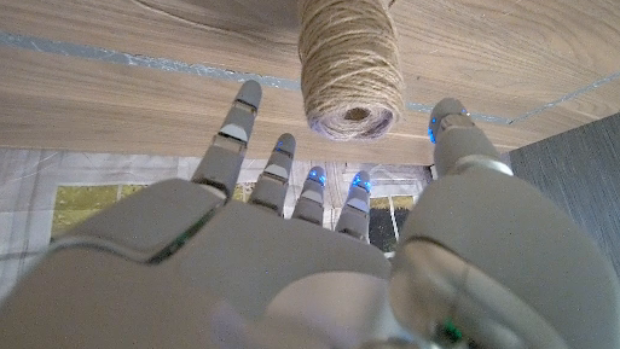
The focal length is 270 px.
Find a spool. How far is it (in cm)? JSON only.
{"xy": [351, 44], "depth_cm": 15.7}
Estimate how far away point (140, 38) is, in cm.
23.3
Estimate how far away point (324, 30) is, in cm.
16.3
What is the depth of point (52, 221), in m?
0.39
